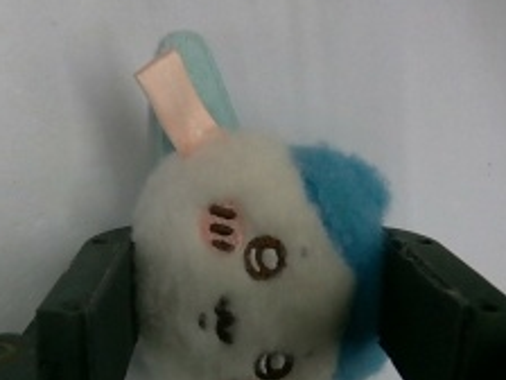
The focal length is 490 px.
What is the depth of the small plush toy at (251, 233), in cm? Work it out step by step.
True span ≈ 4.2 cm
Edges: (134, 230), (382, 237)
Span in the image = sqrt((382 - 134)^2 + (237 - 230)^2) = 248 px
Distance from the camera = focal length * true span / span in the image = 490 * 4.2 / 248 = 8.3 cm
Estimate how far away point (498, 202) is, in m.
0.162
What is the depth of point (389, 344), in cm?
8.3
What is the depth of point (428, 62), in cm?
14.1
